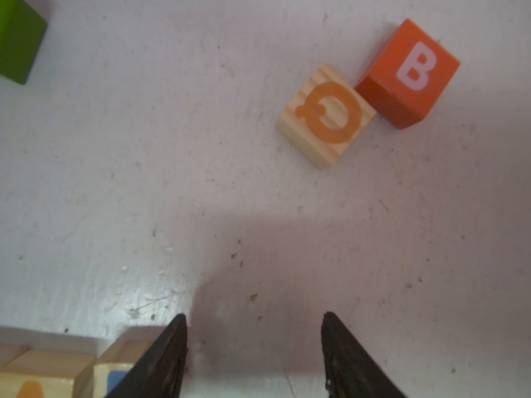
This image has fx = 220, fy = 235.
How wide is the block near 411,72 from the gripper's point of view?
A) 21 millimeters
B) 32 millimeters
B) 32 millimeters
